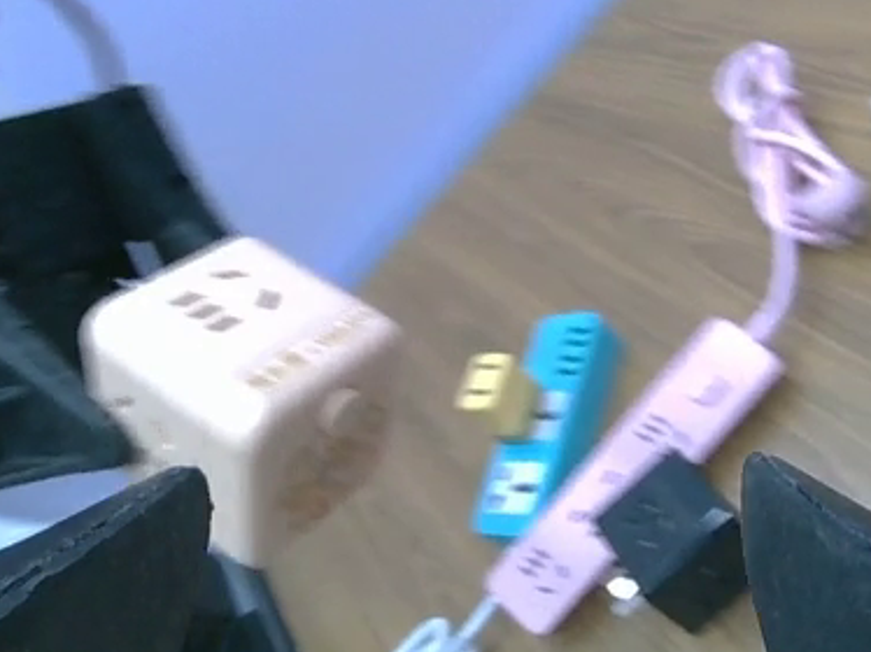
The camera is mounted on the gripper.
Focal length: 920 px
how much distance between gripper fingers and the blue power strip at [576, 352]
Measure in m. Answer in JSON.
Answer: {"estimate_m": 0.431}
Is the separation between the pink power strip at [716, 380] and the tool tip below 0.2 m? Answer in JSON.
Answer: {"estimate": false}
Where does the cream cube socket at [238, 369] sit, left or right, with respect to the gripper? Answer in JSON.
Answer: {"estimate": "left"}
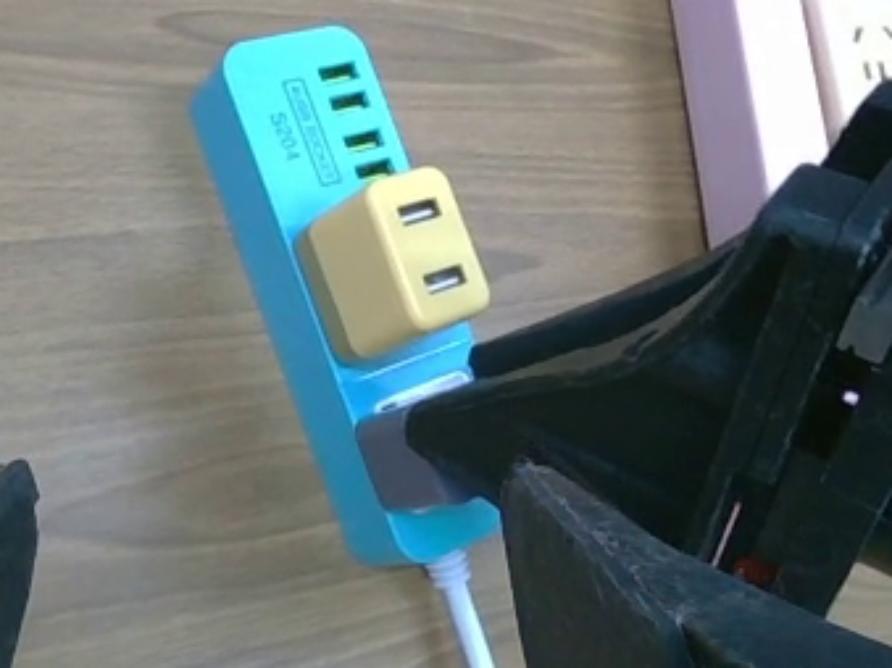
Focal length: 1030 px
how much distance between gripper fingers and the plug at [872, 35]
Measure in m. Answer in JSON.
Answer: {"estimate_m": 0.336}
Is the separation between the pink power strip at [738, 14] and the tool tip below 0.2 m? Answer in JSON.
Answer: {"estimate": false}
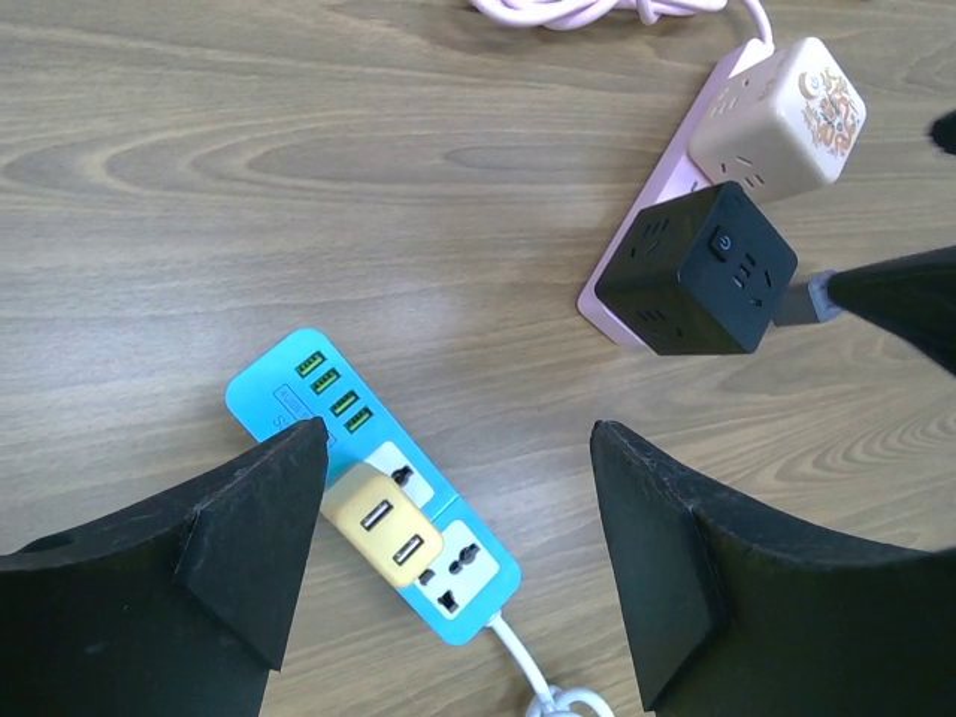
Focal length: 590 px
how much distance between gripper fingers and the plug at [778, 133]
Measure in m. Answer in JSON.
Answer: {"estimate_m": 0.229}
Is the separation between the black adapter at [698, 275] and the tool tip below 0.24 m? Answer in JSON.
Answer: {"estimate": true}
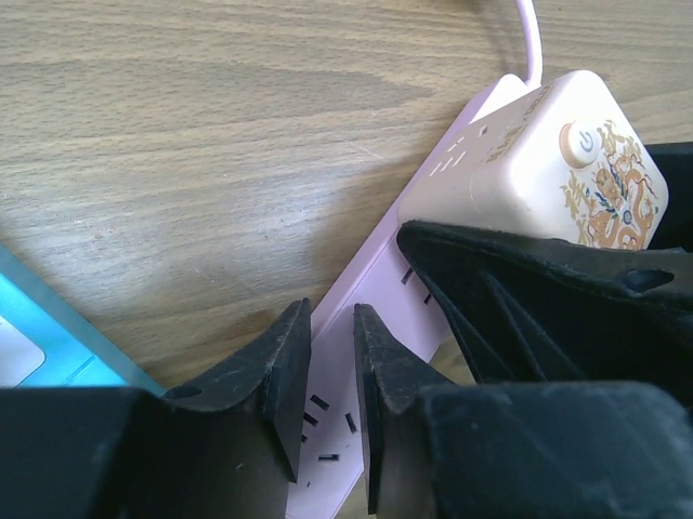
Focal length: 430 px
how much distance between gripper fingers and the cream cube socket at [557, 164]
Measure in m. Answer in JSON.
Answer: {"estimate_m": 0.084}
